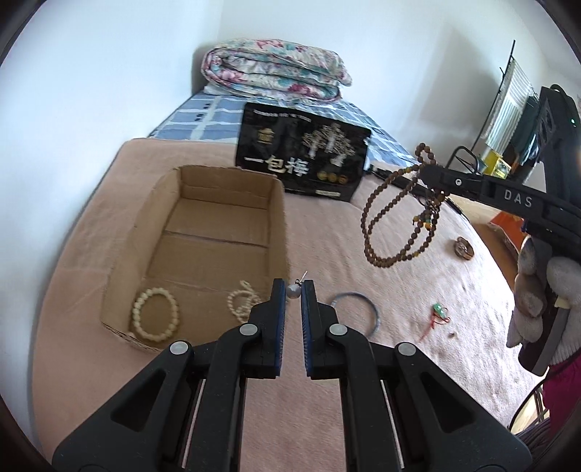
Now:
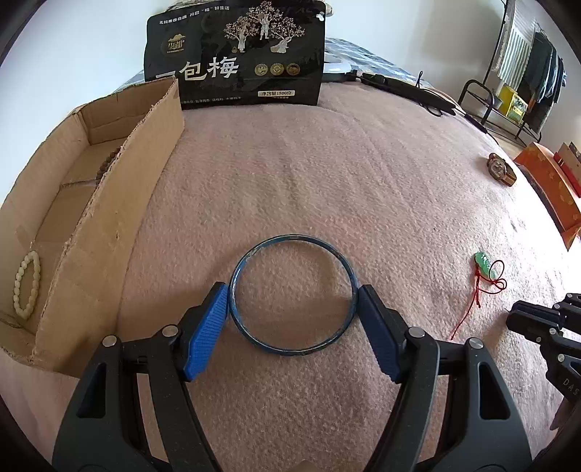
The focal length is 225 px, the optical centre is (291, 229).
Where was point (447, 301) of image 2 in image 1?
[417, 326]
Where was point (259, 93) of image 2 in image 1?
[317, 191]
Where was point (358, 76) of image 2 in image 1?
[374, 171]
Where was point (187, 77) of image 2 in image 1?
[271, 168]
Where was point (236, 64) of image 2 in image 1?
[307, 167]
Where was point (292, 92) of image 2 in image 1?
[338, 193]
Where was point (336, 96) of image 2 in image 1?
[360, 192]
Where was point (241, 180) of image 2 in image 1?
[321, 261]
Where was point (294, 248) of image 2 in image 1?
[352, 299]
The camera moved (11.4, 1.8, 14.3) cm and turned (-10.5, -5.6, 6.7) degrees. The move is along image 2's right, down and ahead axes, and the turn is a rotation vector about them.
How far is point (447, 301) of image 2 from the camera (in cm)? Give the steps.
In image 1: (417, 326)
Lens distortion: too large to triangulate
Estimated depth ≈ 12.0 cm
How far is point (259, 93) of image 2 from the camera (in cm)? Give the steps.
In image 1: (317, 191)
Lens distortion: too large to triangulate
Estimated depth ≈ 24.3 cm
